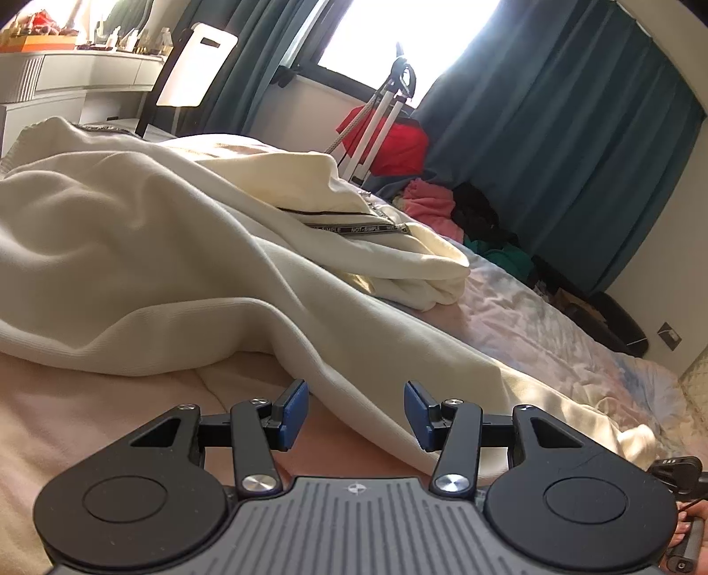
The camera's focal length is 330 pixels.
Checking: how far is the spot at pixel (x=525, y=199) from my camera right now?
a: 14.0m
b: 6.8m
c: 3.3m
d: 1.6m
d: 1.6m
depth of the spot at pixel (x=502, y=135)
a: 2.5m
b: 1.4m
b: 1.4m
I'd like the distance from the camera to the spot at pixel (x=458, y=121).
a: 0.7m
b: 0.2m
c: 0.3m
d: 1.4m
d: 1.4m
From the camera, how far is the spot at pixel (x=298, y=194)?
a: 0.4m
b: 0.7m
a: 0.4m
Between the spot at pixel (x=564, y=215) and the spot at pixel (x=116, y=378), which is nearer the lens?
a: the spot at pixel (x=116, y=378)
b: the spot at pixel (x=564, y=215)
a: the spot at pixel (x=116, y=378)
